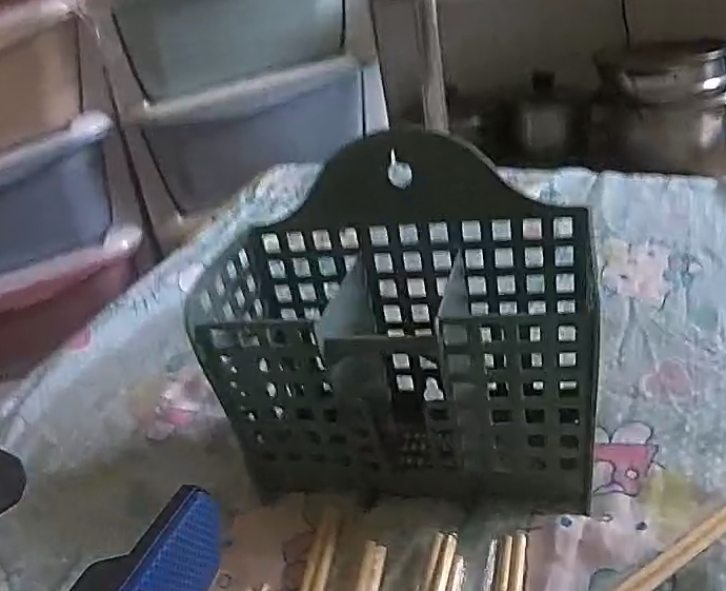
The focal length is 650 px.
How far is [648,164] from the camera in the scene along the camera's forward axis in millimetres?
951

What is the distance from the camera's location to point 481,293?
31.4cm

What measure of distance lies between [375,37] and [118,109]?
0.356 m

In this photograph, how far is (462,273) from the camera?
0.986 ft

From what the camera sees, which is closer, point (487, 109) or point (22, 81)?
point (22, 81)

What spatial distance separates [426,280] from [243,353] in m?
0.097

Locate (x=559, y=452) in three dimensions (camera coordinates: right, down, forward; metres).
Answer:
(0.085, 0.069, 0.268)

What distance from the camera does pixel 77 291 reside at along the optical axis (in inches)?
32.73

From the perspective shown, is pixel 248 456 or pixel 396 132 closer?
pixel 396 132

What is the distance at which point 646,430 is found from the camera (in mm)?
310

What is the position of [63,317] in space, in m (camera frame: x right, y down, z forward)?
(-0.426, 0.027, 0.844)

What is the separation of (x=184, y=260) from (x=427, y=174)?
0.366 meters

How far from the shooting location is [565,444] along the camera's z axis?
0.874 ft

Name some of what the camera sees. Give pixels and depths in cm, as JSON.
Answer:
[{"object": "dark green lattice utensil holder", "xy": [417, 353], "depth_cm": 25.6}]

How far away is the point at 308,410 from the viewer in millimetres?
292

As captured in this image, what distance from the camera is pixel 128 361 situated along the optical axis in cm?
47.6

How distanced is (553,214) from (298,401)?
0.145 metres

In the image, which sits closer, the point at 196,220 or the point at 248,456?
the point at 248,456
